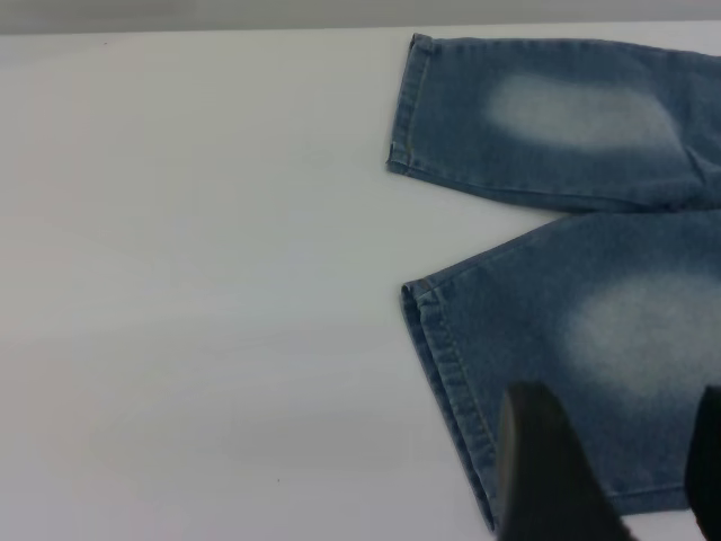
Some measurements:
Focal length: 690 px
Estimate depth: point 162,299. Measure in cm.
I'd say 50.2 centimetres.
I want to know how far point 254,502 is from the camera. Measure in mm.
Looks like 423 millimetres.
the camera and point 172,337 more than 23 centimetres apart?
Yep
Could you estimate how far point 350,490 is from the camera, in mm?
The depth is 429 millimetres.
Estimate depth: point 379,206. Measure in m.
The depth is 0.562 metres.
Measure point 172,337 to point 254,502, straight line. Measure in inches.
I get 5.2 inches.
